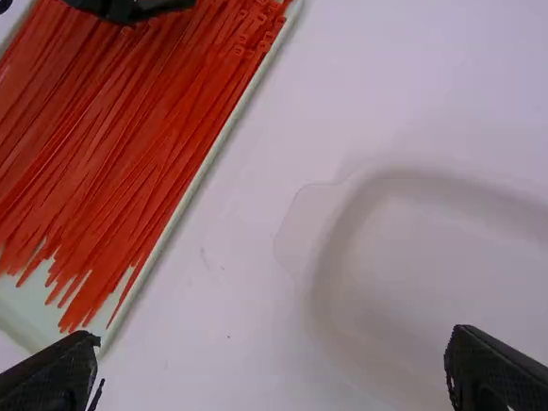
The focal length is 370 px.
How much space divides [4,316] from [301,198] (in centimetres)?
26.6

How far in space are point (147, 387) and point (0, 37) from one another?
0.373 meters

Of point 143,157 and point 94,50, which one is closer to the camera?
point 143,157

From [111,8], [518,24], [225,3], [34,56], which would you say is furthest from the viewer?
[34,56]

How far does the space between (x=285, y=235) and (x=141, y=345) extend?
0.143m

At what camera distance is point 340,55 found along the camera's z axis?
0.301 m

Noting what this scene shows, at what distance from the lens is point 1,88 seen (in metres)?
0.351

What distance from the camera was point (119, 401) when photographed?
0.265 meters

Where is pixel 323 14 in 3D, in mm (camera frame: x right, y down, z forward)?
(42, -161, 314)

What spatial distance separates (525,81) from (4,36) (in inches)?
18.65

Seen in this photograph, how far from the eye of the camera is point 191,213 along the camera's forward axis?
29.1 centimetres

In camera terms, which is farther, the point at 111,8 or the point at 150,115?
the point at 150,115

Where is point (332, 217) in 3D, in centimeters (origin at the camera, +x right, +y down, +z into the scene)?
(3.6, 0.7, 22.8)

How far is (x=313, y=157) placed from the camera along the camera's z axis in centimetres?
28.3

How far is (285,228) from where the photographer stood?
0.755 ft

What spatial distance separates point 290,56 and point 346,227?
15.5 centimetres

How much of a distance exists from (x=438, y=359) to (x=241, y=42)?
0.274 metres

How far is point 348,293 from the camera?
0.828 ft

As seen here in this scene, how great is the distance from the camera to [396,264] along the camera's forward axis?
25.1 cm

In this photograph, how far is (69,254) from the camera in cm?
29.7

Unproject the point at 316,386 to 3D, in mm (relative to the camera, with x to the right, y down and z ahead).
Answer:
(28, 121, 242)

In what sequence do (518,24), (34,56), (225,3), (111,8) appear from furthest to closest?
(34,56) → (225,3) → (518,24) → (111,8)
